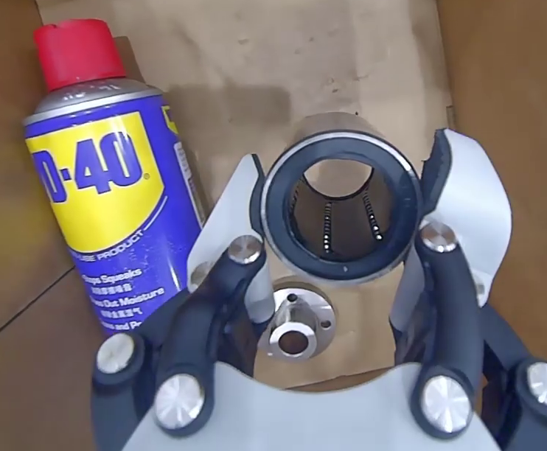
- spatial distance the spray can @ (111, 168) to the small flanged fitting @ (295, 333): 0.149 m
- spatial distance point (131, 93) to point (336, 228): 0.107 m
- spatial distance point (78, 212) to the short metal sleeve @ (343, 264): 0.120 m
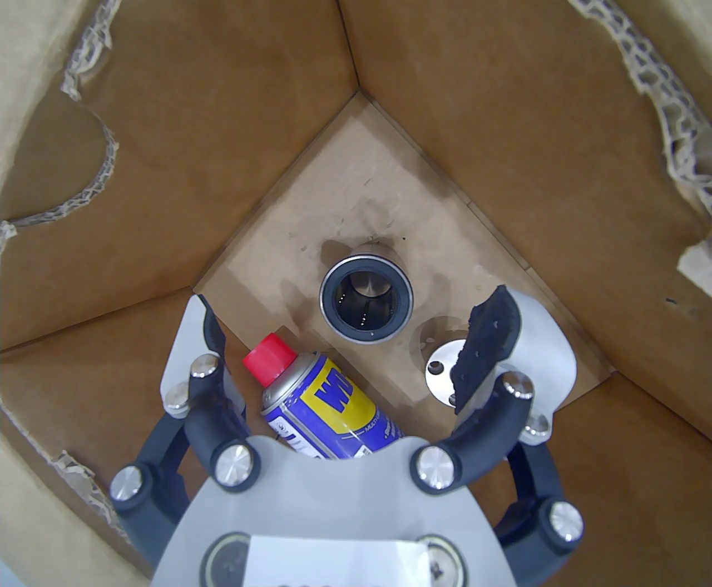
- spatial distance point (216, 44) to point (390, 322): 0.137 m
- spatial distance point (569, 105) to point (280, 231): 0.189 m
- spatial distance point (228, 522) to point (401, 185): 0.196 m
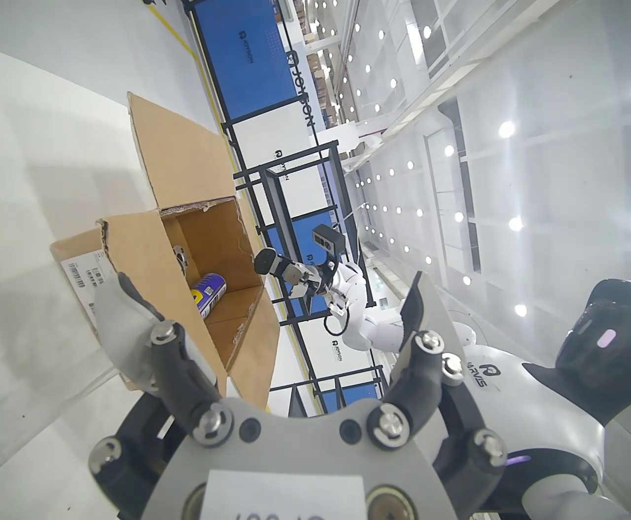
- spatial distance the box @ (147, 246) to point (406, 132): 5.948 m
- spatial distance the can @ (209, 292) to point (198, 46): 3.753 m
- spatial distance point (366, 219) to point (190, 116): 5.343 m
